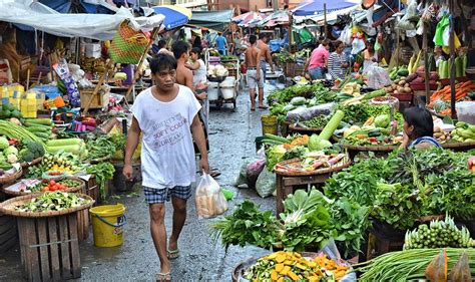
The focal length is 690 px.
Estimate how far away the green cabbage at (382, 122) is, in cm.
995.3
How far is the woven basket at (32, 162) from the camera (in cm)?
857.0
